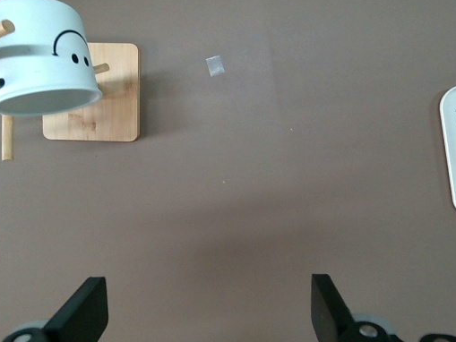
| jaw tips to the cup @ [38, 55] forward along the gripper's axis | 14.1 centimeters |
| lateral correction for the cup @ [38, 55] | Left |
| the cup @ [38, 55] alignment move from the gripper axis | 15.6 centimeters to the left; 13.3 centimeters up |
